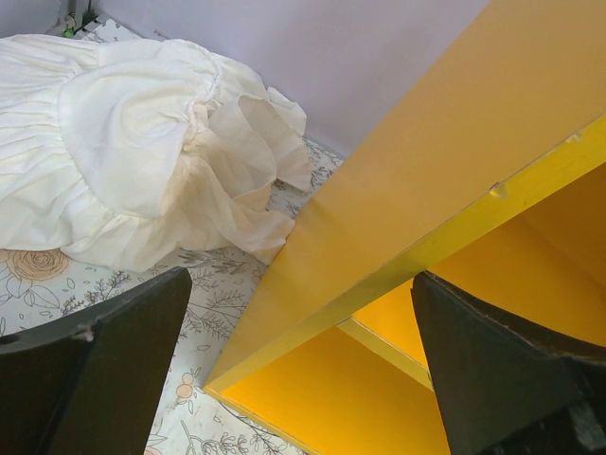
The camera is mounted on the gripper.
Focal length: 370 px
<question>I'd like the distance from the camera to the surface at column 392, row 315.</question>
<answer>About 7.5 in.</answer>
<question>distance from camera to the surface at column 488, row 173?</question>
<answer>About 4.6 in.</answer>
<question>Compare the depth of the surface at column 304, row 254 and the surface at column 235, row 174; which is closer to the camera?</question>
<answer>The surface at column 304, row 254.</answer>
